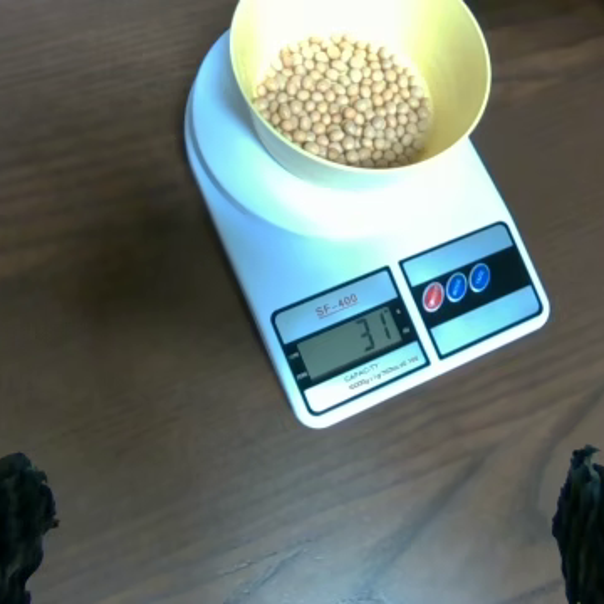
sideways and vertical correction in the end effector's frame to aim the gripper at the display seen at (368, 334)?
right by 3.0 centimetres / down by 6.4 centimetres
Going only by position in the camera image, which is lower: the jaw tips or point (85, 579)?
point (85, 579)
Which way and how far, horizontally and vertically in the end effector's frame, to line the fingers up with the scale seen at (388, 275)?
right by 4.1 centimetres / down by 4.0 centimetres
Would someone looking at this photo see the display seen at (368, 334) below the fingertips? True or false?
false
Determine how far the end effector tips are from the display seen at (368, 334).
18.4 centimetres
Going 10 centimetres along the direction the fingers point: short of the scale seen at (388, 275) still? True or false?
true
